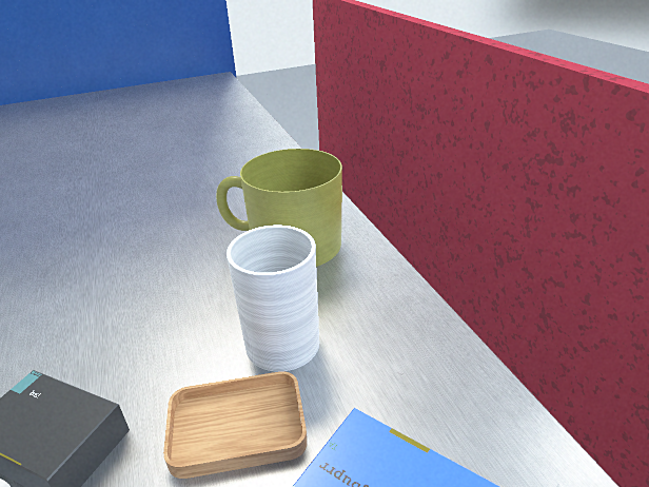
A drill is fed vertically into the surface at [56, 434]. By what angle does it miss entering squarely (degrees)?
approximately 0 degrees
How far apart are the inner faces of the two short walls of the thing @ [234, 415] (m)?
approximately 0.079 m
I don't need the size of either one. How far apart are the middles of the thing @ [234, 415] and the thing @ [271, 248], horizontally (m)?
approximately 0.076 m
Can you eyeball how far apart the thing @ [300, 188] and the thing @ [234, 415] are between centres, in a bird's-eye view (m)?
approximately 0.208 m
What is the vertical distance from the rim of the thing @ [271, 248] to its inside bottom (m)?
approximately 0.080 m
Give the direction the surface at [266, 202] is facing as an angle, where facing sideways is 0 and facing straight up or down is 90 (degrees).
approximately 1 degree
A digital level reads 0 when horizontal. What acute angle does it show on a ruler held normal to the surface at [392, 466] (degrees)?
approximately 90 degrees
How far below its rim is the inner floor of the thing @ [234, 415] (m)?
approximately 0.010 m
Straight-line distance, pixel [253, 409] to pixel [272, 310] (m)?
approximately 0.066 m
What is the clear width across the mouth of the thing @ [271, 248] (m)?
approximately 0.053 m
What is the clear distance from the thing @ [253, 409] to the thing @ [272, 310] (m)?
approximately 0.011 m
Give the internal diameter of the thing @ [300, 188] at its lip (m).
approximately 0.087 m
